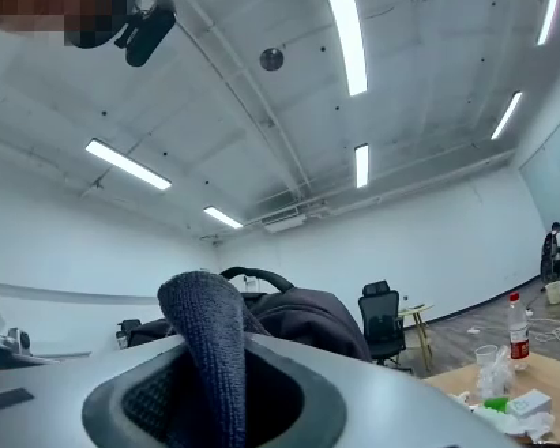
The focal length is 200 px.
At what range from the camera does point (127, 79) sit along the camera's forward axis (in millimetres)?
1618

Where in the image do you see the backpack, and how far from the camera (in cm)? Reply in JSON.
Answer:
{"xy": [300, 313], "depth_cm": 18.2}

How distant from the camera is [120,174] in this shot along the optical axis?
2.580 meters

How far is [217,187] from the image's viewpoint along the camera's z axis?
3837 mm

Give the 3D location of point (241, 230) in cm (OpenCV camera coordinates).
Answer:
(-103.7, 18.6, 562.6)

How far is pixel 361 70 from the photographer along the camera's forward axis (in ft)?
5.576

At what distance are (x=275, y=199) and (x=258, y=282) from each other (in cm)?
214.3

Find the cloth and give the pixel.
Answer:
(209, 381)

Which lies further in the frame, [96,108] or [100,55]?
[96,108]

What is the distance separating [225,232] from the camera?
530.7cm

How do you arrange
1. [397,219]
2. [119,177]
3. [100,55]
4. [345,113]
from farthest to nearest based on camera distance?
[397,219] > [345,113] > [119,177] > [100,55]

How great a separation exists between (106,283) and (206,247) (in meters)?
3.008

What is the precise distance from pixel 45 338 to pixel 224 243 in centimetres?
479.3

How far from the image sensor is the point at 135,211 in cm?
336.1

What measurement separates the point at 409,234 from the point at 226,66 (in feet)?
15.087

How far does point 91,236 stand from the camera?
2392 millimetres

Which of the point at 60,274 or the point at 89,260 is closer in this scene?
the point at 60,274

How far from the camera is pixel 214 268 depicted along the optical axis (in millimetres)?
5436

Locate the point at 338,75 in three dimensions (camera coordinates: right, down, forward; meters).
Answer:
(0.916, -2.036, 2.622)
